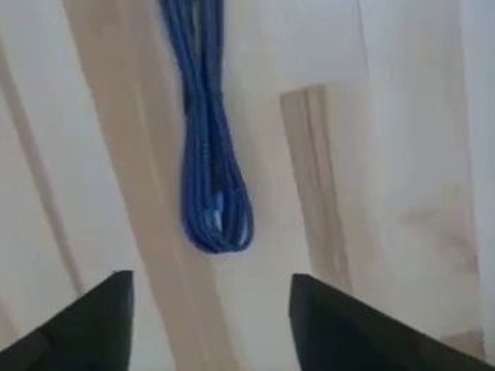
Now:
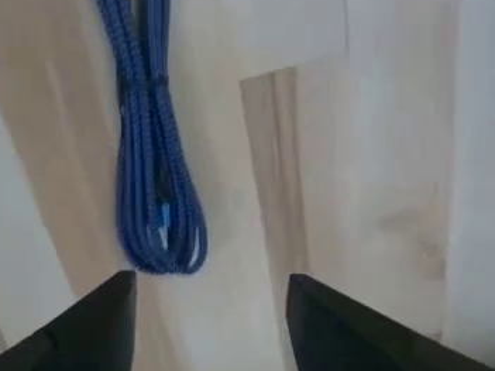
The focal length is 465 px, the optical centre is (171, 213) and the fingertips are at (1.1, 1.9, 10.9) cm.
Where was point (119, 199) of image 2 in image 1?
[183, 190]
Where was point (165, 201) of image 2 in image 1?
[220, 191]
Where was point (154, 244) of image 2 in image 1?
[211, 226]
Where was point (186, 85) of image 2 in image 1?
[238, 98]
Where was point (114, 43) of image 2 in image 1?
[182, 65]
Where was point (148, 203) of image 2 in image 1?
[206, 193]
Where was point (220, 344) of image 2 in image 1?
[269, 324]
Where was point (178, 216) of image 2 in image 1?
[230, 202]
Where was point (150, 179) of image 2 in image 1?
[207, 172]
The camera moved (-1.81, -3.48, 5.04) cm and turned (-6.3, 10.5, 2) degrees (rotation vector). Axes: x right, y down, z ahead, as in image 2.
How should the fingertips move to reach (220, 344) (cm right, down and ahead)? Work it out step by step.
In image 1: (269, 324)
Lens distortion: small
Corrected for the turn = (269, 324) rotated by (6.3, -10.5, -2) degrees = (184, 267)
Shift in y = 267 − 344 = -77 px
Pixels from centre = 267 − 213 = 54 px
Depth = (focal length × move down − pixels from centre × move ahead) ÷ shift = (465 × (-3.48) − 54 × 5.04) ÷ (-77) = (-1618.2 − 272.16) ÷ (-77) = -1890.36 ÷ (-77) = 24.6 cm
Right of the camera = (x − centre x) × depth ÷ focal length = (220 − 171) × 24.6 ÷ 465 = 2.6 cm
Down from the camera = (y − centre y) × depth ÷ focal length = (344 − 213) × 24.6 ÷ 465 = 6.9 cm
From the fingertips = (right, down, depth) − fingertips = (2.6, 6.9, 24.6) − (1.1, 1.9, 10.9) = (1.5, 5.0, 13.7) cm
Between the fingers? no
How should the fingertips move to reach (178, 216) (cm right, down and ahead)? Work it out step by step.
In image 1: (230, 202)
Lens distortion: small
Corrected for the turn = (230, 202) rotated by (6.3, -10.5, -2) degrees = (143, 150)
Shift in y = 150 − 216 = -66 px
Pixels from centre = 150 − 213 = -63 px
Depth = (focal length × move down − pixels from centre × move ahead) ÷ shift = (465 × (-3.48) − (-63) × 5.04) ÷ (-66) = (-1618.2 − (-317.52)) ÷ (-66) = -1300.68 ÷ (-66) = 19.7 cm
Right of the camera = (x − centre x) × depth ÷ focal length = (178 − 171) × 19.7 ÷ 465 = 0.3 cm
Down from the camera = (y − centre y) × depth ÷ focal length = (216 − 213) × 19.7 ÷ 465 = 0.1 cm
From the fingertips = (right, down, depth) − fingertips = (0.3, 0.1, 19.7) − (1.1, 1.9, 10.9) = (-0.8, -1.8, 8.8) cm
Between the fingers? no
